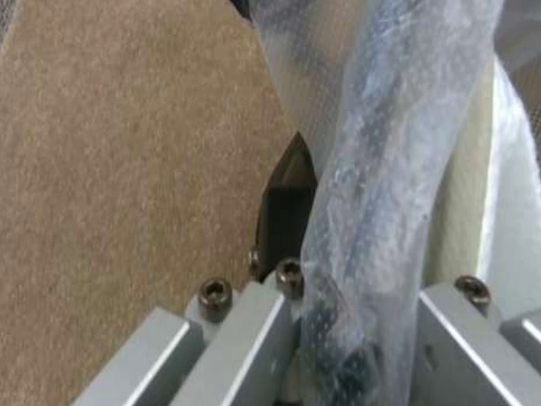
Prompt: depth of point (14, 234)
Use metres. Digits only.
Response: 0.348

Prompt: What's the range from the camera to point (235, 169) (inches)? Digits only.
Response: 15.4

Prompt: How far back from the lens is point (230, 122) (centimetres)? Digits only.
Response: 40.4

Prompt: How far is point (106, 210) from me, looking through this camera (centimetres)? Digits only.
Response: 36.4

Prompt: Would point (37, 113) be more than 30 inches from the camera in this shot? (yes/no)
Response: no

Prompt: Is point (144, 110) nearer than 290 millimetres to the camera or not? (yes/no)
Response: no

